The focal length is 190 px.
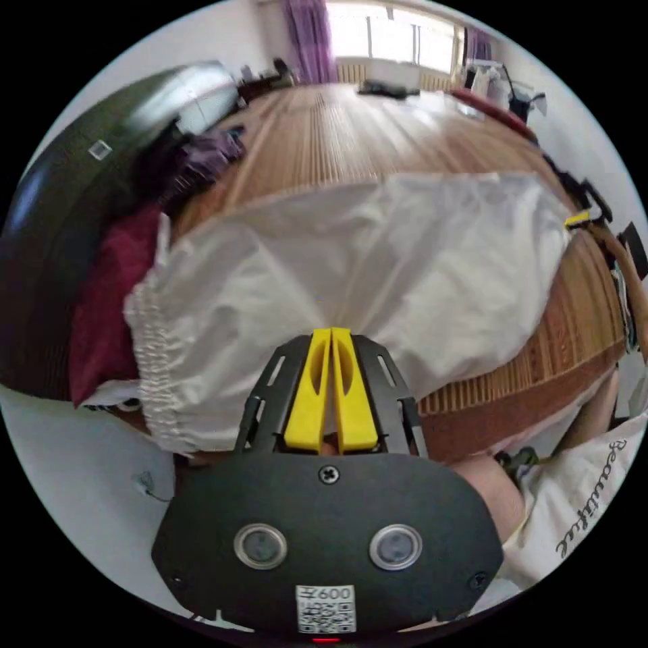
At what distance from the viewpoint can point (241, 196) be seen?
1.272 ft

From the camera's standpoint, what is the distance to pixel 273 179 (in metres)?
0.395

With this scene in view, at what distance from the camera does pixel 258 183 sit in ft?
1.306

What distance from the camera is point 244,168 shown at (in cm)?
43.5

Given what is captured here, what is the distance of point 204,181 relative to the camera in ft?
1.387

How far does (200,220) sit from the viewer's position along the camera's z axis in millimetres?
385

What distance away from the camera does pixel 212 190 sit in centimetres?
42.3

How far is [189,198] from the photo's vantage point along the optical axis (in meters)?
0.439

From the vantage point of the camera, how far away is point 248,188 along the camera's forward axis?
395mm
